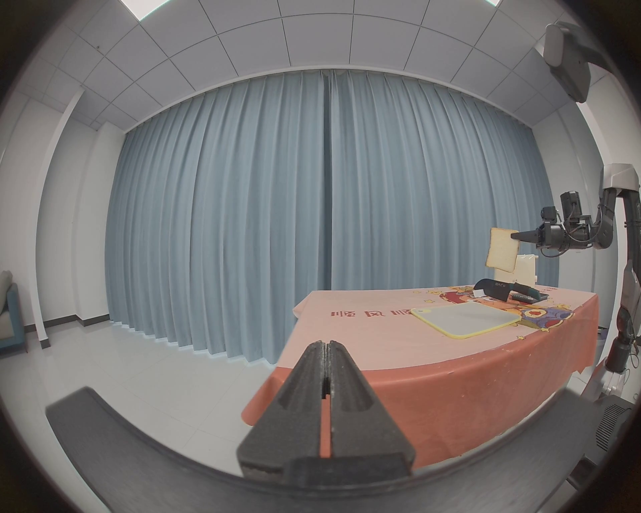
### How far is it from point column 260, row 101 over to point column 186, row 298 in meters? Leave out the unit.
1.98

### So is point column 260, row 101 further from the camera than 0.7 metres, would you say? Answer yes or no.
Yes.

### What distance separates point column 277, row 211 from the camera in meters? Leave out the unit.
1.28

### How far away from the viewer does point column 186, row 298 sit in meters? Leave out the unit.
1.31

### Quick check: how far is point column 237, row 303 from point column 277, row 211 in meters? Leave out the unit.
0.81

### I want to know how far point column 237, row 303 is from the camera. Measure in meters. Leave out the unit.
1.31

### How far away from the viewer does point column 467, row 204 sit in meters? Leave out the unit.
1.20

